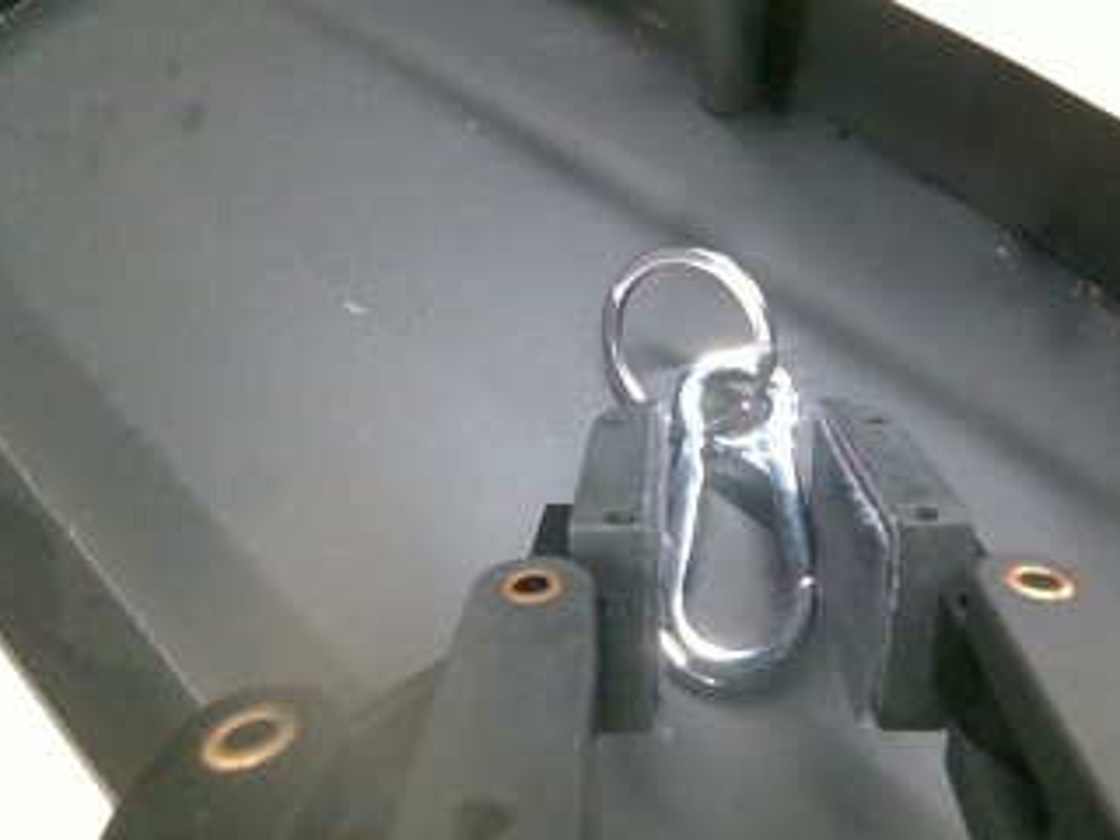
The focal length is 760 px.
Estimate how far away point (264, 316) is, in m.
0.136
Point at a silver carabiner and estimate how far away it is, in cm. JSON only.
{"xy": [719, 666], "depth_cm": 9.2}
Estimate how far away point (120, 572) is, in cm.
11.5
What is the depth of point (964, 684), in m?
0.069
